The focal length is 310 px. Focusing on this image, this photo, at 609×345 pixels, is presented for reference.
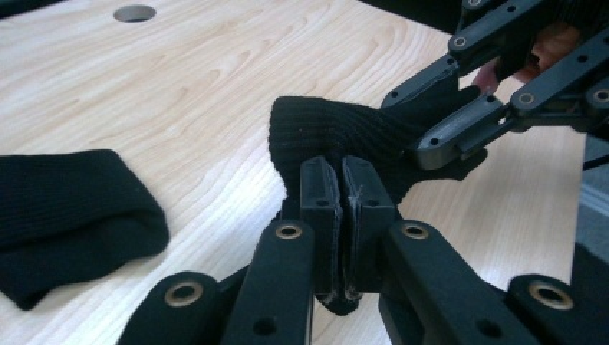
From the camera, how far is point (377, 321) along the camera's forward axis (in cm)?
18.5

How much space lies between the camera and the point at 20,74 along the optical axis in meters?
0.302

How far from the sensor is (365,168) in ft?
0.319

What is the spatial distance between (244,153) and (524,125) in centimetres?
19.4

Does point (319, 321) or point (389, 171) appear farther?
point (319, 321)

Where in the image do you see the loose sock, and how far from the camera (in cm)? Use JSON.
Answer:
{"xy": [68, 209], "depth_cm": 18.8}

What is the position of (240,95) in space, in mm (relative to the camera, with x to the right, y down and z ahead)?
(-63, -76, 307)

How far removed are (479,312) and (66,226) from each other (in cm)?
21.8

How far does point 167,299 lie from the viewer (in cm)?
5.7

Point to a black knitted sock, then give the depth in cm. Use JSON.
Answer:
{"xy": [338, 132], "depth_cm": 11.8}

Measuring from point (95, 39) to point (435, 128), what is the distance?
1.277 ft

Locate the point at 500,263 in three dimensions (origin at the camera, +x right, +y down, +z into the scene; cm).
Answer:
(13.6, 6.3, 21.5)

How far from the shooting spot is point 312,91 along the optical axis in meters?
0.321

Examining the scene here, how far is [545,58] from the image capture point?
162 mm

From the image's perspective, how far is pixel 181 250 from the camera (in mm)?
203

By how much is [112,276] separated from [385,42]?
384mm

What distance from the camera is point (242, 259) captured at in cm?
20.2

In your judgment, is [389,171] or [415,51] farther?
[415,51]

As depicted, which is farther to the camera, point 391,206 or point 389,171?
point 389,171
